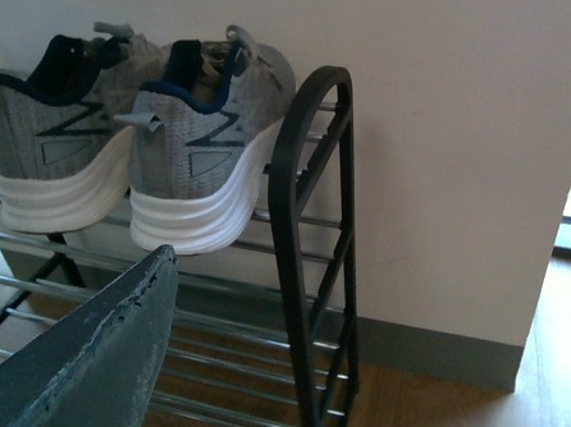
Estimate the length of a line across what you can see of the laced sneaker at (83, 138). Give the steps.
Physical size: about 13.8 cm
Endpoints: (58, 35), (103, 215)
Size in the image = sqrt((103 - 58)^2 + (215 - 35)^2) = 186 px
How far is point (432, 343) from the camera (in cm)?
76.2
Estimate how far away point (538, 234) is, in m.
0.604
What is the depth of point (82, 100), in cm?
35.1
